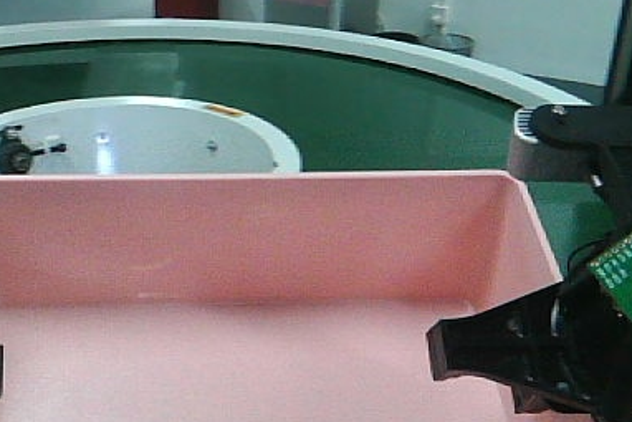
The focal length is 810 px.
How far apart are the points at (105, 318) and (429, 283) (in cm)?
19.9
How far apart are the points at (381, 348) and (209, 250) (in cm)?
11.7
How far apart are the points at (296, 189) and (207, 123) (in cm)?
97.3
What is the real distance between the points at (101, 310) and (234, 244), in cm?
9.4
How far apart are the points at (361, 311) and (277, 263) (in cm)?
6.3
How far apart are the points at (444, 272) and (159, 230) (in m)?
0.173
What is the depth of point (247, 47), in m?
1.883
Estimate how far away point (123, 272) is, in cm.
48.3
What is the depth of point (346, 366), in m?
0.474
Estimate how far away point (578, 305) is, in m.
0.322
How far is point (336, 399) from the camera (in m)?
0.456
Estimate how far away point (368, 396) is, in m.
0.458
